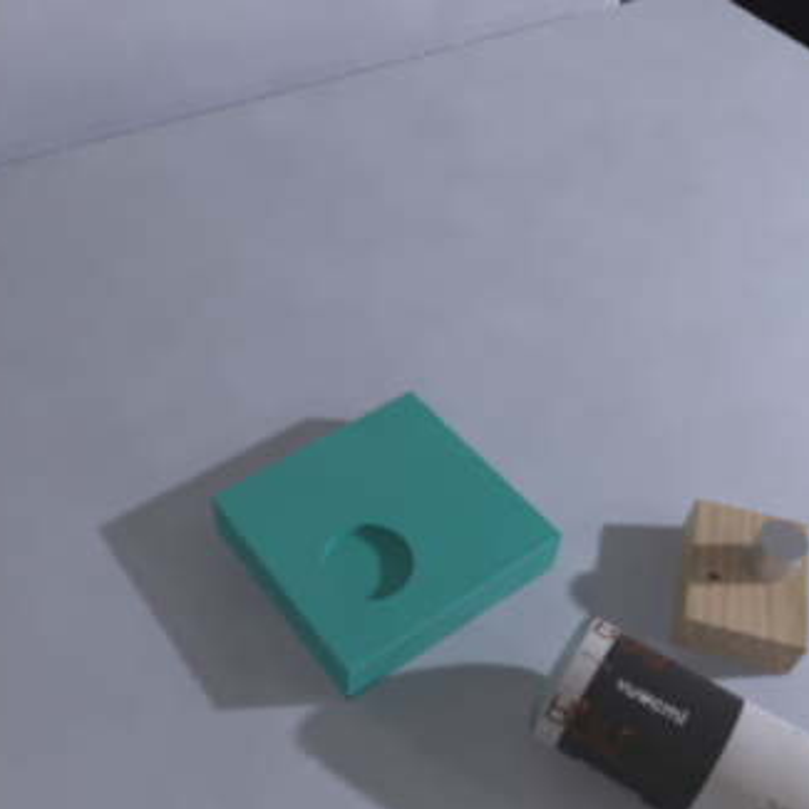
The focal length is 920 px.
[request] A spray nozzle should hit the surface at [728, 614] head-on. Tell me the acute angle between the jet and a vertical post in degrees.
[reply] 2
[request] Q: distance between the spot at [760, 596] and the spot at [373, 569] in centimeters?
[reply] 16.6
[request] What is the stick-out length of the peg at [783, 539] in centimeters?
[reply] 1.8
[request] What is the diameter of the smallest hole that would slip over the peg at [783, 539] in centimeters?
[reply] 2.1
